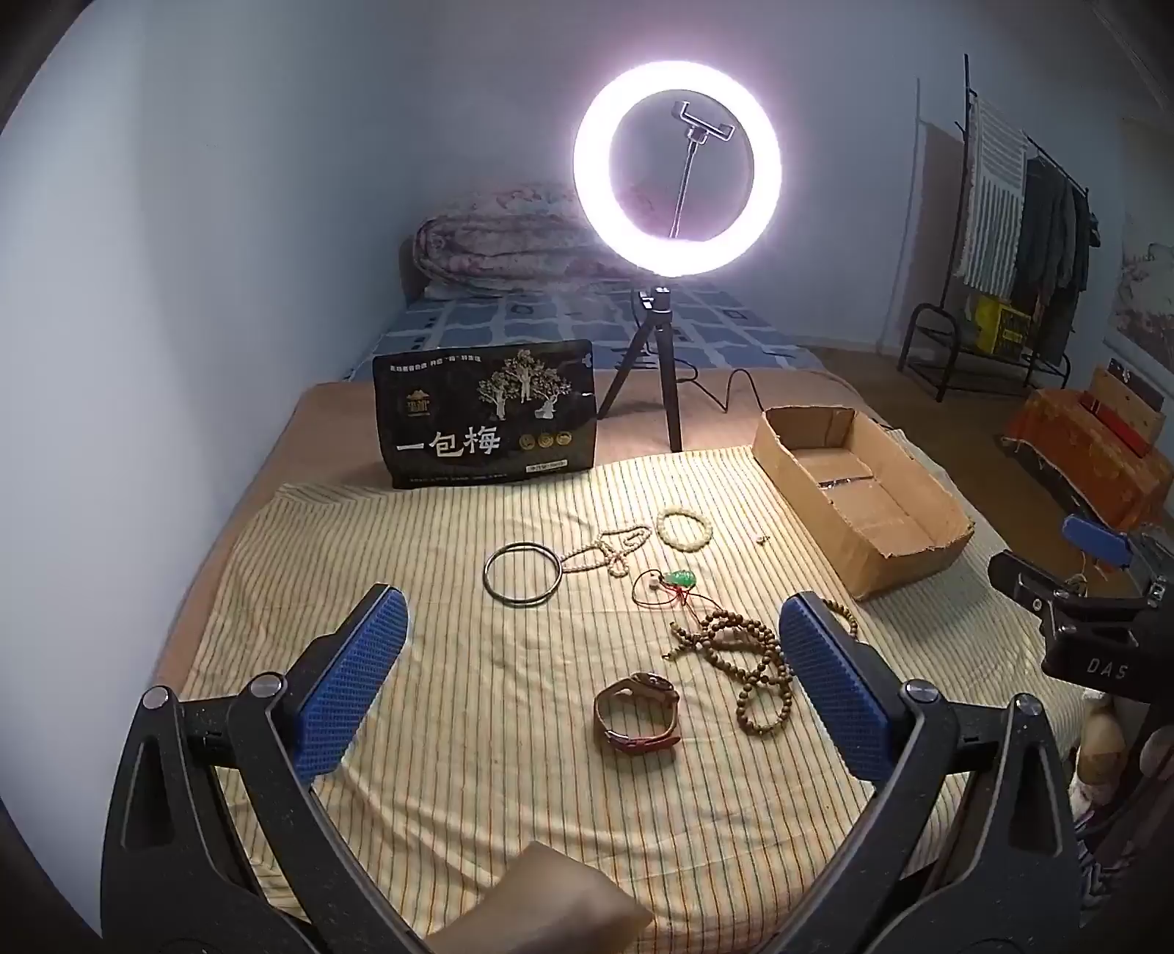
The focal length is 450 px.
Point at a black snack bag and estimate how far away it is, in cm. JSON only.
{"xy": [499, 412], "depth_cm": 47.2}
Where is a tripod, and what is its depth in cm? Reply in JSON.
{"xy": [658, 306], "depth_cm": 51.6}
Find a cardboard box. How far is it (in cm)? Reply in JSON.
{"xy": [878, 514], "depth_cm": 45.1}
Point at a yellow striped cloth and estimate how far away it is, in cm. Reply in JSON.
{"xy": [475, 756], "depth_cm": 25.3}
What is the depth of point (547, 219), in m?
1.107
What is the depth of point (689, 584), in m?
0.383
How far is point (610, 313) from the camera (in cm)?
109.3
